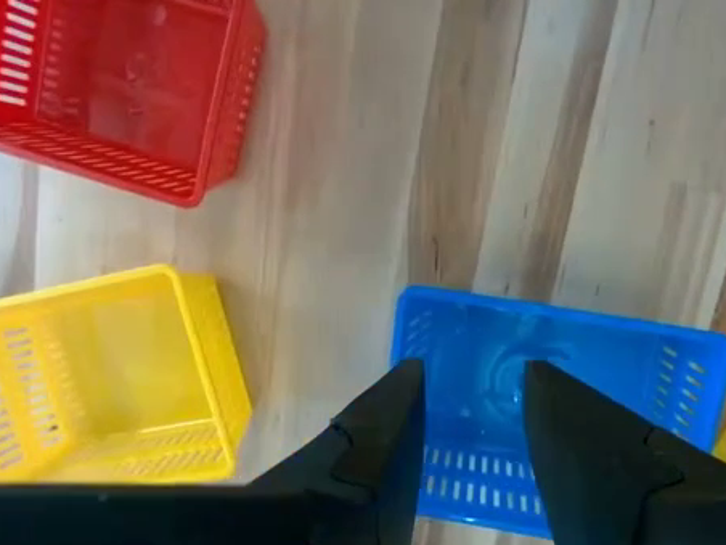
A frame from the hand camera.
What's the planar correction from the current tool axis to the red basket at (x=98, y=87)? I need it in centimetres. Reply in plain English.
The alignment correction needed for the red basket at (x=98, y=87) in gripper coordinates is 20.3 cm to the left and 6.6 cm up.
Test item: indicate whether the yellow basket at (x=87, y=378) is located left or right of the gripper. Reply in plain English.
The yellow basket at (x=87, y=378) is positioned to the gripper's left.
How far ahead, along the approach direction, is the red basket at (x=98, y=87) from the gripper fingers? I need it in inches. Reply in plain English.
Depth-wise, along the approach, the red basket at (x=98, y=87) lies in front of the fingers by 8.6 in.
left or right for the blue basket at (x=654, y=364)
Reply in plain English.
To reach the blue basket at (x=654, y=364), the hand has to go right.
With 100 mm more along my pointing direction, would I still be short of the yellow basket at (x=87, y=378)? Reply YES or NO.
YES
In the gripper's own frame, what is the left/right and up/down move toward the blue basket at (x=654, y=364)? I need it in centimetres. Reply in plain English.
The sideways and vertical offset from the gripper's axis to the blue basket at (x=654, y=364) is 11.4 cm to the right and 8.3 cm down.
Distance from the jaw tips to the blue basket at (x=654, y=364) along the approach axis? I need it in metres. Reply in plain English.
Along where the gripper points, the separation between its tips and the blue basket at (x=654, y=364) is 0.168 m.
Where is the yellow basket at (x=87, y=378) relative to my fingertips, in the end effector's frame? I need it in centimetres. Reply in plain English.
In the end effector's frame, the offset from the fingertips to the yellow basket at (x=87, y=378) is 23.3 cm to the left, 10.7 cm down and 19.3 cm forward.
